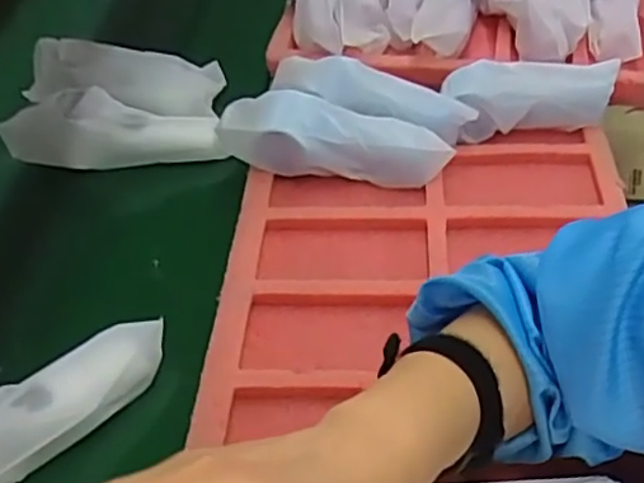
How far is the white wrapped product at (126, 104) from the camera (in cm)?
71.1
